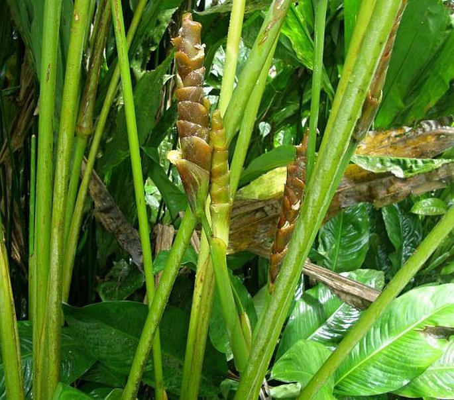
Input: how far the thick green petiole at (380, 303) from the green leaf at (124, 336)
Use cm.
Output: approx. 46.1 cm
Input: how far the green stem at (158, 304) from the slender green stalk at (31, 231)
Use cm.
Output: approx. 39.6 cm
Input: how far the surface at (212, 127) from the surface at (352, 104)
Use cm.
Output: approx. 11.8 cm
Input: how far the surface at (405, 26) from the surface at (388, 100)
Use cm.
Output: approx. 16.5 cm
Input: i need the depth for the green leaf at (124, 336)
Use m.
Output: approx. 1.061 m
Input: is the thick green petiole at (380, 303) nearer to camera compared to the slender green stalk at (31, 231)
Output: yes
